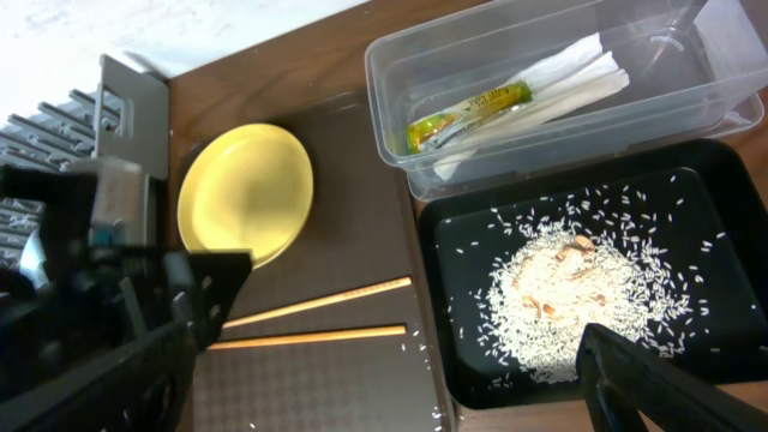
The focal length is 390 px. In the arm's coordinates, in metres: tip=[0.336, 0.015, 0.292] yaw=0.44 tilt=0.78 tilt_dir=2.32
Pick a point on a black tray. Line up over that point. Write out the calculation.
Black tray: pixel (721, 208)
Going straight down, the gripper lands at: (473, 341)
Gap right in the picture ≈ 0.219 m
Gap up in the picture ≈ 0.113 m
Picture right, in the arm's axes = (cos(yaw), sin(yaw)) = (cos(0.44), sin(0.44)) = (0.905, 0.426)
Picture up, in the arm's axes = (-sin(yaw), cos(yaw)) = (-0.426, 0.905)
Move = gap right × picture right + gap up × picture up = 0.219 × (0.905, 0.426) + 0.113 × (-0.426, 0.905) = (0.150, 0.196) m
Target = tip + move = (0.336, 0.015) + (0.150, 0.196) = (0.486, 0.211) m
Length of the move = √(0.150² + 0.196²) = 0.247 m
Already lined up (within 0.02 m)? 0.247 ≥ 0.02, so no
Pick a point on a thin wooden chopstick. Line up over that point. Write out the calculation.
Thin wooden chopstick: pixel (401, 282)
Going straight down, the gripper lands at: (473, 341)
Gap right in the picture ≈ -0.068 m
Gap up in the picture ≈ 0.057 m
Picture right, in the arm's axes = (cos(yaw), sin(yaw)) = (cos(0.44), sin(0.44)) = (0.905, 0.426)
Picture up, in the arm's axes = (-sin(yaw), cos(yaw)) = (-0.426, 0.905)
Move = gap right × picture right + gap up × picture up = -0.068 × (0.905, 0.426) + 0.057 × (-0.426, 0.905) = (-0.086, 0.023) m
Target = tip + move = (0.336, 0.015) + (-0.086, 0.023) = (0.250, 0.038) m
Length of the move = √((-0.086)² + 0.023²) = 0.089 m
Already lined up (within 0.02 m)? 0.089 ≥ 0.02, so no
